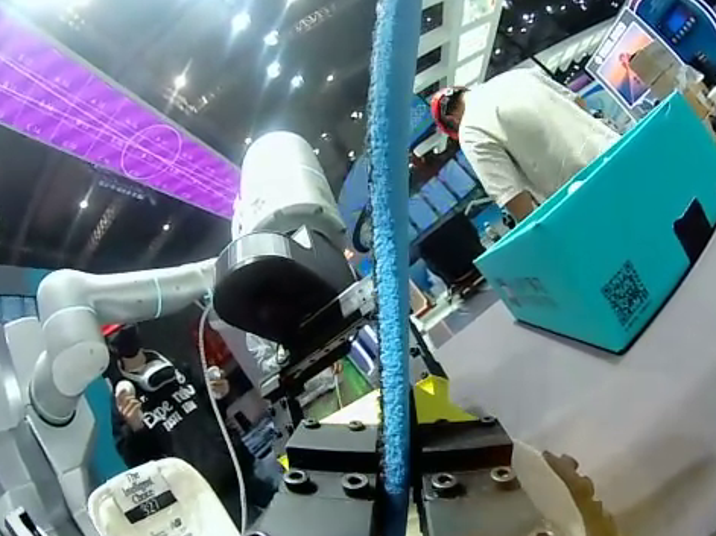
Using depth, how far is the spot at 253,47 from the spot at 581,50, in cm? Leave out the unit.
757.1

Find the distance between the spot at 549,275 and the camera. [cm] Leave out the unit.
25.9

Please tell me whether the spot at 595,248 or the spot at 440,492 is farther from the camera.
spot at 595,248

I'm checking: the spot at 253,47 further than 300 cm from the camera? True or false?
True

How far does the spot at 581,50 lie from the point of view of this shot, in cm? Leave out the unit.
524.7

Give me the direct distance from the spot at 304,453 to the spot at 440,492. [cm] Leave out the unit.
3.3

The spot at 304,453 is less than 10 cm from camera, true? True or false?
True

